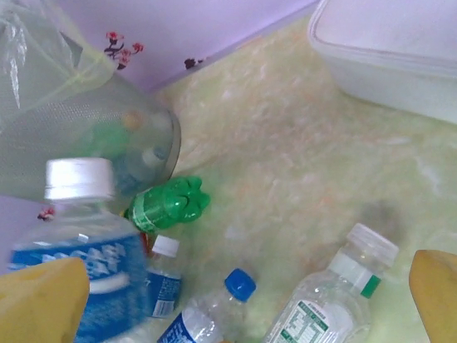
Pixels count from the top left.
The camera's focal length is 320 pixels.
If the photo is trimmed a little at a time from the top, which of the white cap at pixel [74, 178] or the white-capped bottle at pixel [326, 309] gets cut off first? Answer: the white cap
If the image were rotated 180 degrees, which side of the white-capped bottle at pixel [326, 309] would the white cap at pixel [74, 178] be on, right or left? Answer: right
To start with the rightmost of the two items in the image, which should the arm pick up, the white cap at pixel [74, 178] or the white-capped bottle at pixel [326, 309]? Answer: the white-capped bottle
